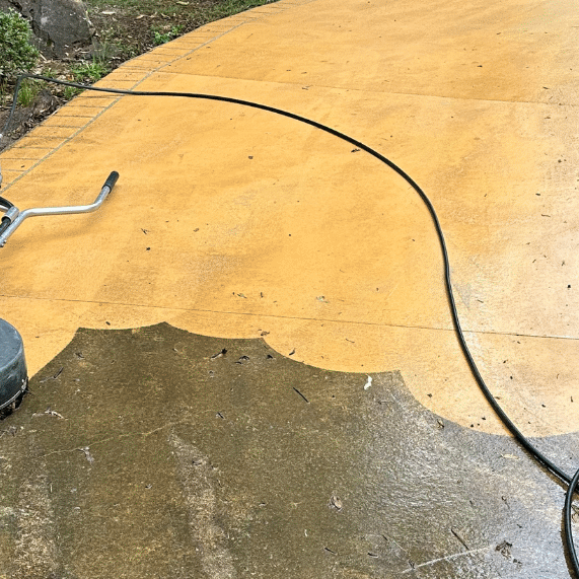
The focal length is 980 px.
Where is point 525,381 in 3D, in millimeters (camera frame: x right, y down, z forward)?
(737, 287, 3079)

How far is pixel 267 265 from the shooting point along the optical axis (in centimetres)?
370

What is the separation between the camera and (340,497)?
2.53 m

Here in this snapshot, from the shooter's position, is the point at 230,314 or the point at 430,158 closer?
the point at 230,314

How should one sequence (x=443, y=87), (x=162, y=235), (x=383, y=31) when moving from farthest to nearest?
(x=383, y=31), (x=443, y=87), (x=162, y=235)

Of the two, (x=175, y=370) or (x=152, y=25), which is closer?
(x=175, y=370)

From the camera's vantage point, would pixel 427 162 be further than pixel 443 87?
No

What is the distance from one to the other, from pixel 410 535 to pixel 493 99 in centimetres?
342

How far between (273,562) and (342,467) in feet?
1.35

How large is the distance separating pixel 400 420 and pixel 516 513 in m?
0.47

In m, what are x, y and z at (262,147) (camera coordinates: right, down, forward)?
(-0.13, -0.69, 4.70)

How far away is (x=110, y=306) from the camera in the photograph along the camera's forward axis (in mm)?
3382

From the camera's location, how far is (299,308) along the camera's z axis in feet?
11.2

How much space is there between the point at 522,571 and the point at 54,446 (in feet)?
4.10

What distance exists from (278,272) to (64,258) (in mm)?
813

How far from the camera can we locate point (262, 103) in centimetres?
522

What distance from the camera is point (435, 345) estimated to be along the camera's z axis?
10.7 ft

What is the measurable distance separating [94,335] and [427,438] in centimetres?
114

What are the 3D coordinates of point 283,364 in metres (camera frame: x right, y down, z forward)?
(-0.02, 0.24, 3.10)

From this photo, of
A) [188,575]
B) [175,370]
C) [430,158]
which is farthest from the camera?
[430,158]

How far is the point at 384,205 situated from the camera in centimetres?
418

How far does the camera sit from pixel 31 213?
3.83 metres

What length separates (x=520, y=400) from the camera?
298 centimetres
